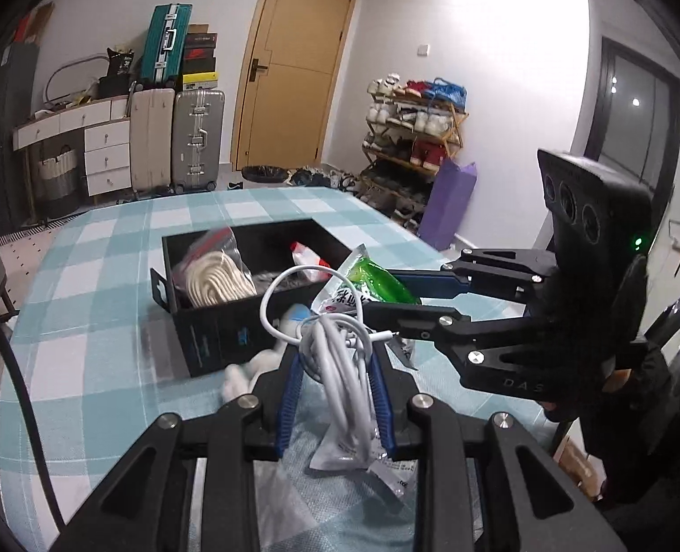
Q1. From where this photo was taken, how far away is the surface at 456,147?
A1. 1418 mm.

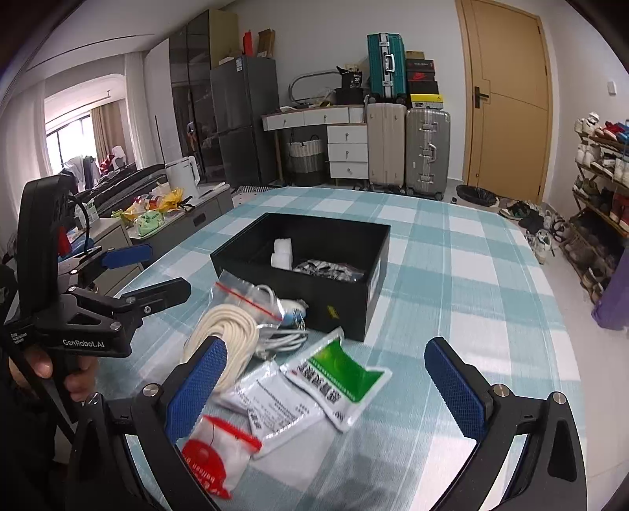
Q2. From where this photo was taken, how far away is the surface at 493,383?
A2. 172 mm.

